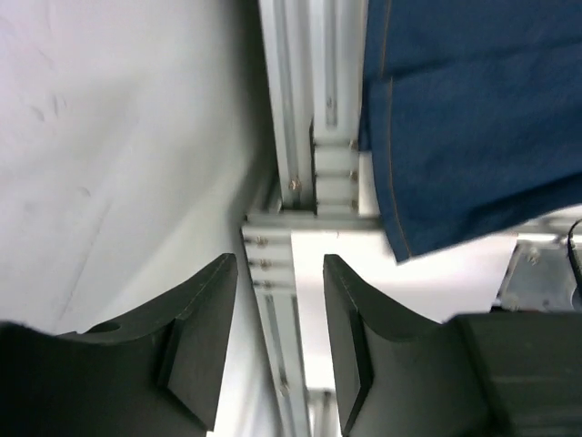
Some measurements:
[INFO] the spot at 366,270 depth from viewpoint: 33.7cm
[INFO] the aluminium rail near 291,137–the spot at 129,358 distance: 29.3cm
[INFO] spatial distance the spot at 96,213 to the spot at 305,230: 17.6cm
[INFO] the aluminium rail near 291,137 camera depth: 32.9cm
